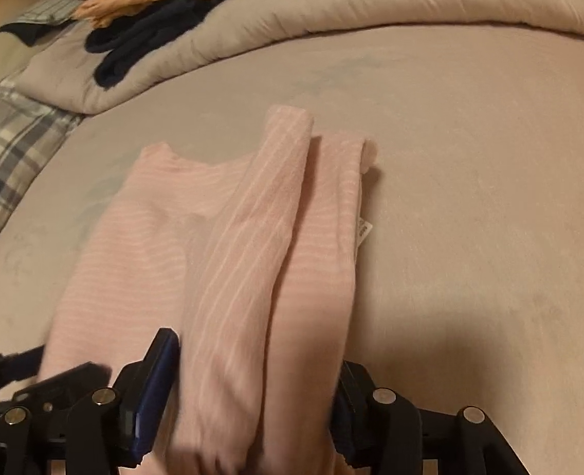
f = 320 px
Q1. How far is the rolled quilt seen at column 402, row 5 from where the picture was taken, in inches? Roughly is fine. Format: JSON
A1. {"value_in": 9}

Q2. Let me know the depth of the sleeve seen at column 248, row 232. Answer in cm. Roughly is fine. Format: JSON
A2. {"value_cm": 11}

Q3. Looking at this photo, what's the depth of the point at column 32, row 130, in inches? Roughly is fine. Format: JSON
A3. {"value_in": 15}

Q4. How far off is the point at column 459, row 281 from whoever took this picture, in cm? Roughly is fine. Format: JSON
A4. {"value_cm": 11}

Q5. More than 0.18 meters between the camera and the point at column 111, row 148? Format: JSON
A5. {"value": true}

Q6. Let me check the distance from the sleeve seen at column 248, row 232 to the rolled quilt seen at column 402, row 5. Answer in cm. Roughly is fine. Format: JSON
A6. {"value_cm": 28}

